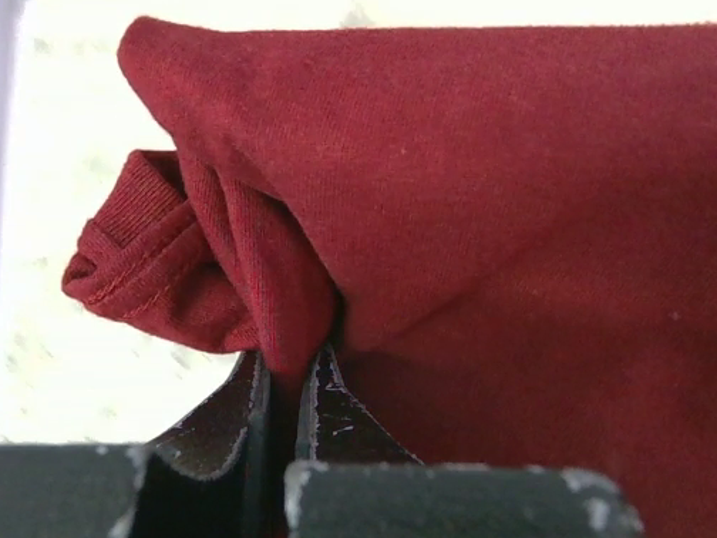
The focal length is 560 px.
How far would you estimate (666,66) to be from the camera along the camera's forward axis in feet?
0.342

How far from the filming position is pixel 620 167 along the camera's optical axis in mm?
106

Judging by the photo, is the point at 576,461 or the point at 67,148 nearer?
the point at 576,461

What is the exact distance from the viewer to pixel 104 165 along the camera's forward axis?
20.6cm

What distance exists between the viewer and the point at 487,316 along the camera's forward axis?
12.5 centimetres

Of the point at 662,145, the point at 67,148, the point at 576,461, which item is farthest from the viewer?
the point at 67,148

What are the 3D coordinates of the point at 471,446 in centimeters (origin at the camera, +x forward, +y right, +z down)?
(13.1, 2.6, 4.2)

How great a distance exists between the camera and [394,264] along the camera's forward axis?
117 millimetres

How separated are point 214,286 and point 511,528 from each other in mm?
110

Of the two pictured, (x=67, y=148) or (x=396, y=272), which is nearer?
(x=396, y=272)

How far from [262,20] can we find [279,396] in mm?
123

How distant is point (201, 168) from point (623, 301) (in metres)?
0.094

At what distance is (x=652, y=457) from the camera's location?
119 millimetres

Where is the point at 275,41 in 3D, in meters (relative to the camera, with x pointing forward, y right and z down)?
(0.121, -0.018, -0.049)

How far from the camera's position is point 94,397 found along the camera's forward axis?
213 mm

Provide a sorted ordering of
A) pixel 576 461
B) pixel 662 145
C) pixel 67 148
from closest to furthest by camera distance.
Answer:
pixel 662 145, pixel 576 461, pixel 67 148

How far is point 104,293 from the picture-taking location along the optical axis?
12.4 centimetres

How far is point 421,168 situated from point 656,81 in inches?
1.73

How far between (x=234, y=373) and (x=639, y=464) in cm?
8.7

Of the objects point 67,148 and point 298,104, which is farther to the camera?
point 67,148

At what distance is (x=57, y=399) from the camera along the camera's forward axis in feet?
0.735

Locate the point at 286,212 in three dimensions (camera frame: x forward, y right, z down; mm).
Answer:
(121, -16, -12)

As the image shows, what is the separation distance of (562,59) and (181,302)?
9.6cm
